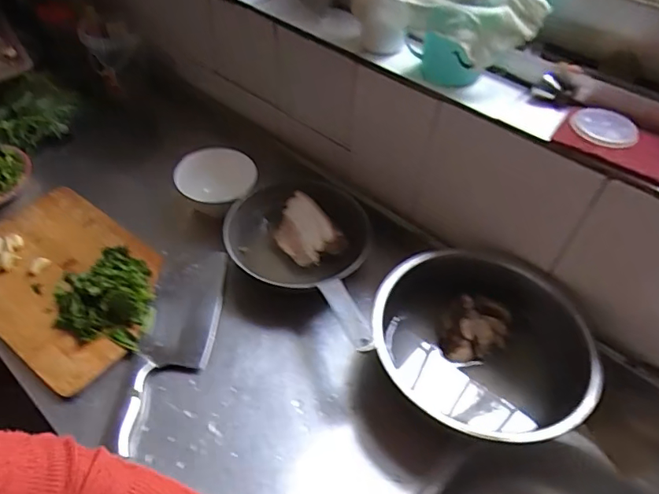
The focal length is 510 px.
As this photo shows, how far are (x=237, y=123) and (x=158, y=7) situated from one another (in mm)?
259

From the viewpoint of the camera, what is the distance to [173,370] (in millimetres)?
633

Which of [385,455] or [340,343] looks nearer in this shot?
[385,455]

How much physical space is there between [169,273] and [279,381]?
23.6cm

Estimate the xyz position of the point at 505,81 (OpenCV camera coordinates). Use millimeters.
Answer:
(210, -199, 623)

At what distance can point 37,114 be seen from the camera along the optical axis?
0.911 metres

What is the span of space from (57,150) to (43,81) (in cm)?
15.2

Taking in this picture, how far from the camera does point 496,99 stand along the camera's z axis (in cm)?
61.0

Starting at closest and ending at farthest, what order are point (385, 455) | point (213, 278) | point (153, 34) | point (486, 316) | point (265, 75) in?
point (385, 455) < point (486, 316) < point (213, 278) < point (265, 75) < point (153, 34)

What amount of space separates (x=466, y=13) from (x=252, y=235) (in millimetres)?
441

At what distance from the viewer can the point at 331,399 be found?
2.037 ft

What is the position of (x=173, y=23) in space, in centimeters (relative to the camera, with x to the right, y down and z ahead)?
(-30.1, -43.2, 96.6)

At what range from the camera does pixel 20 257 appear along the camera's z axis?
0.722 m

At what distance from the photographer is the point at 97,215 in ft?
2.589

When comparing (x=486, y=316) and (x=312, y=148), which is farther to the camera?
(x=312, y=148)

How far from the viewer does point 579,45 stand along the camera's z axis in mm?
598

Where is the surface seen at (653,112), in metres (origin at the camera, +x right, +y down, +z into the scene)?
(0.361, -0.150, 0.590)

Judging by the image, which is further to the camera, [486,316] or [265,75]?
[265,75]

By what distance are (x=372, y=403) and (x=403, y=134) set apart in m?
0.402

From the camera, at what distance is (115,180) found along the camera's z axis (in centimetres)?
95.3

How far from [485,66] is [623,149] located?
0.178m

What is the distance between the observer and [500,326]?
661 mm

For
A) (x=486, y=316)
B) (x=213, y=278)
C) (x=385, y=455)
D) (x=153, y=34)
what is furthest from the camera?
(x=153, y=34)
